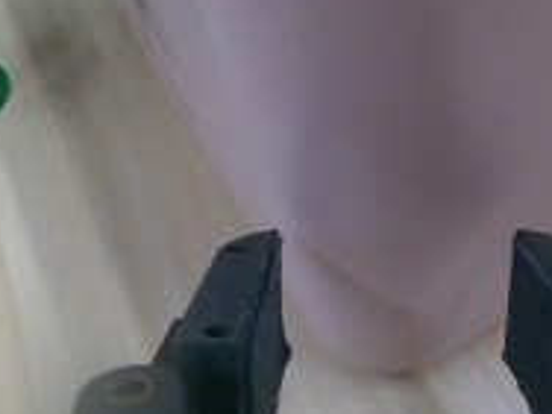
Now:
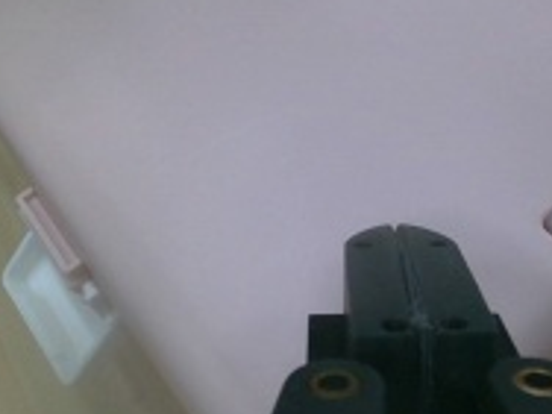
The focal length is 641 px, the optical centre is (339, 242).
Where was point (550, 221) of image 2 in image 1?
out of view
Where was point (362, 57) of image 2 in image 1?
out of view
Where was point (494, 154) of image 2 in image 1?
out of view
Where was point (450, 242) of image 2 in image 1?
out of view
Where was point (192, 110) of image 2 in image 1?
out of view
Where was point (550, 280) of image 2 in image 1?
out of view
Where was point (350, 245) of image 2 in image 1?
moved
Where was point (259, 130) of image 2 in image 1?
out of view
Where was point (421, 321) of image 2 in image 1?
on the gripper
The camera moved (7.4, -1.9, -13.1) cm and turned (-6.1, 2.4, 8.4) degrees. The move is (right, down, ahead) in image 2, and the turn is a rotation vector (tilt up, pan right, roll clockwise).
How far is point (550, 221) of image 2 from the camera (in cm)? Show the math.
In image 1: out of view, so can't triangulate
Depth ~ 10.4 cm
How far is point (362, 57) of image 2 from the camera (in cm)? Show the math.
In image 1: out of view, so can't triangulate
Depth ~ 14.9 cm
